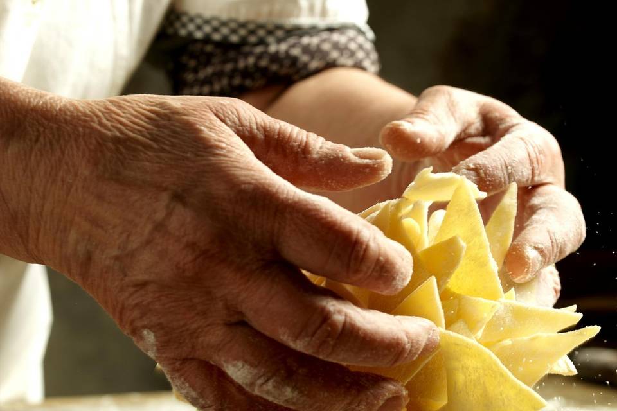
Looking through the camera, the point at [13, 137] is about 15.8 in away.
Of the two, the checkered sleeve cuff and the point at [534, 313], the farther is the checkered sleeve cuff.
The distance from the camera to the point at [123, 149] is 15.0 in.
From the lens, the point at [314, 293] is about 14.6 in away.
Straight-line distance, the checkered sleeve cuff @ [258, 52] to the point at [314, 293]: 12.5 in.
